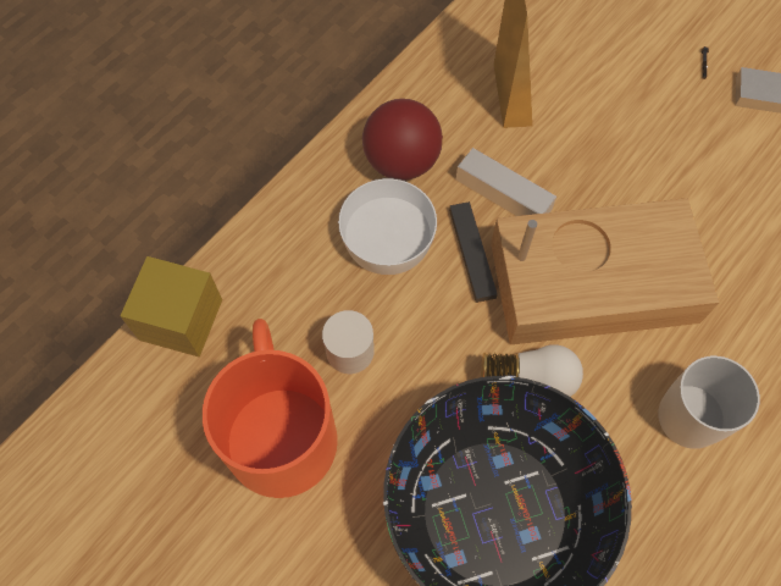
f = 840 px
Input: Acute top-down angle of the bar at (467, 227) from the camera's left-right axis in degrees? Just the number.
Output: 77
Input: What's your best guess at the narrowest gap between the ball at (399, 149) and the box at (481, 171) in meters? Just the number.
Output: 0.018
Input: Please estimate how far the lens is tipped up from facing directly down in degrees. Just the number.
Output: 24
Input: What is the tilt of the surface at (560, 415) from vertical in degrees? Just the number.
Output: 13
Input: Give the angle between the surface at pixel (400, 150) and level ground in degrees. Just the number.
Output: 50
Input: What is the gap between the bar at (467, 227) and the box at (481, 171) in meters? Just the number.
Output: 0.015
